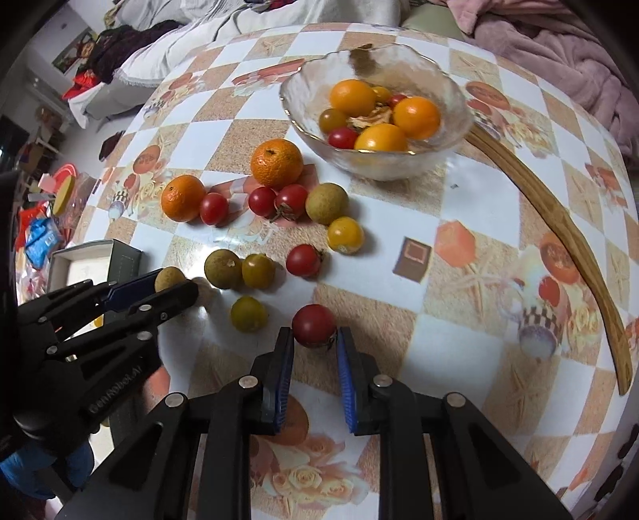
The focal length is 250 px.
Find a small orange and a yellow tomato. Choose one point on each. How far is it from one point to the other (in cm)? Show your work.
Small orange: pixel (276, 161), depth ~ 14.6 cm
Yellow tomato: pixel (344, 232), depth ~ 13.6 cm
Gap across the image ~ 6.4 cm
Depth gap = 14.6 - 13.6 = 1.0 cm
Distance = sqrt(gap across the image**2 + depth gap**2) = sqrt(6.4**2 + 1.0**2) = 6.5 cm
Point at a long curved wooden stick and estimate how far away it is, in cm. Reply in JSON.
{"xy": [493, 152], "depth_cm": 13.7}
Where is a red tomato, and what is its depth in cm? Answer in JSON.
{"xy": [214, 208], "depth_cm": 16.2}
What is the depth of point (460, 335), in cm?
12.8
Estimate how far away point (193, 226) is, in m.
0.18
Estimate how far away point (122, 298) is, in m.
0.13
